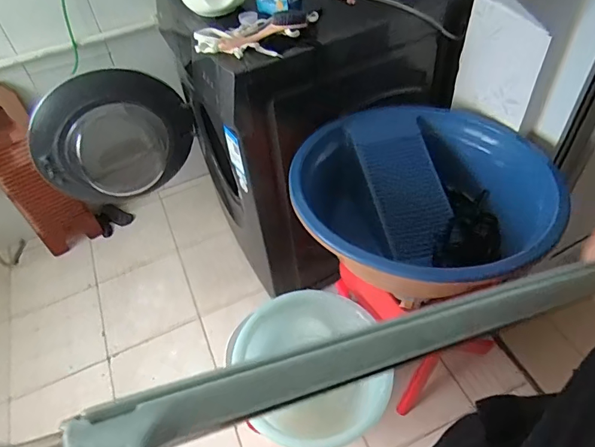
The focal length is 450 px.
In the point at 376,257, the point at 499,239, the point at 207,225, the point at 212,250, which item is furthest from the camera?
the point at 207,225

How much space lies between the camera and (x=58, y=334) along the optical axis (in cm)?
158.8

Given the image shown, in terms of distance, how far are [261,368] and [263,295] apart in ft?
4.10

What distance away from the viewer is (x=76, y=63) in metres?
1.42

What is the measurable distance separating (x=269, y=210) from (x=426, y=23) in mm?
558

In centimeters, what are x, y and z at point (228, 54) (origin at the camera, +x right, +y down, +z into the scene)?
(-13.7, -33.7, 88.2)

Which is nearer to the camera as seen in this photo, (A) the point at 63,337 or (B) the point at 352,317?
(B) the point at 352,317

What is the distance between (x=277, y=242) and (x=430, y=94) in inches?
21.40

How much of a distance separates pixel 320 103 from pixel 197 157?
0.91m

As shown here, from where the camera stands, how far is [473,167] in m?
0.99

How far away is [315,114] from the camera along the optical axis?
106.7 centimetres

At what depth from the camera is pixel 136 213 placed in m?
1.85

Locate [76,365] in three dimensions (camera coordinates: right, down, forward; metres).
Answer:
(-0.732, 0.468, 1.494)

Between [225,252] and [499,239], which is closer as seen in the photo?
[499,239]

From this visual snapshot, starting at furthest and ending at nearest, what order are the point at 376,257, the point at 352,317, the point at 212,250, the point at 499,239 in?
the point at 212,250 > the point at 352,317 > the point at 499,239 > the point at 376,257

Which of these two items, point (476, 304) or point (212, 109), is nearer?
point (476, 304)

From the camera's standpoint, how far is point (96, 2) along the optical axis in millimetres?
1344

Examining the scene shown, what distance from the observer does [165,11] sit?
3.844 ft

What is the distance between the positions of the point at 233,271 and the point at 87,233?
62.5 centimetres

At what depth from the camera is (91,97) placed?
49.74 inches

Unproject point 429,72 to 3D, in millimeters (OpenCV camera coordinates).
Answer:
(316, -362, 1068)

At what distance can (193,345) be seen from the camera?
1.51m

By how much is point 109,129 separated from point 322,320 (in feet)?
2.82
